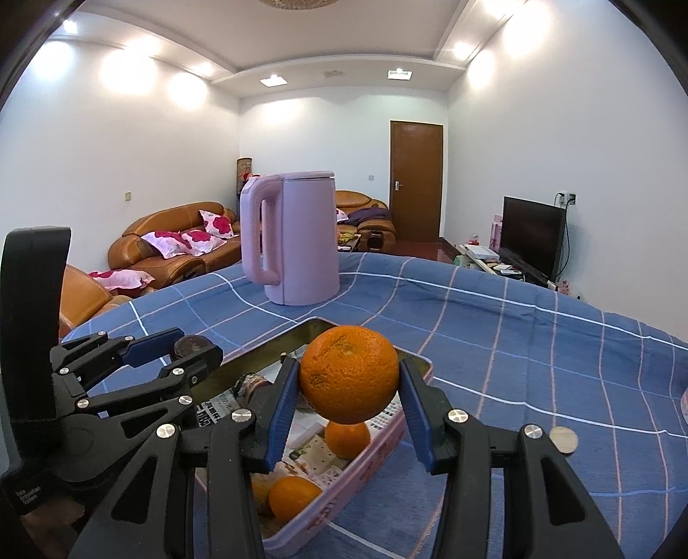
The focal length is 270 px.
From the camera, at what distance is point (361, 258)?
501mm

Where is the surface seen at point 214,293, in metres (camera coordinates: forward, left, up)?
(0.418, 0.230, 0.004)

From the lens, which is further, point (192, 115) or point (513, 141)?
point (192, 115)

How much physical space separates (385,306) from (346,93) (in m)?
4.45

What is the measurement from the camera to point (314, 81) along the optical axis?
3121 mm

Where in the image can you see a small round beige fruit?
(563, 439)

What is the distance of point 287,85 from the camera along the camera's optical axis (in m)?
3.23

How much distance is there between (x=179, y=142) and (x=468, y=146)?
3.67 meters

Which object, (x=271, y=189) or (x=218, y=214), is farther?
(x=218, y=214)

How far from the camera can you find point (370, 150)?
12.212ft

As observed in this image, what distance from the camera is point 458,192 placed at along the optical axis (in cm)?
331.4

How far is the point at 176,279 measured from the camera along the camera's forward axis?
1.65 meters

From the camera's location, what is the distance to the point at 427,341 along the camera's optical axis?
0.33 metres

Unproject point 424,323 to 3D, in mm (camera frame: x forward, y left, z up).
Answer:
(365, -110, -39)

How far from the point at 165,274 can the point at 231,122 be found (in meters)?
3.37

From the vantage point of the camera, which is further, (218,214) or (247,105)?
(247,105)

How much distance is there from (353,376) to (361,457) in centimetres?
7.2

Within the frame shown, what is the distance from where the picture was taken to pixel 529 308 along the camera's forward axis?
316 millimetres
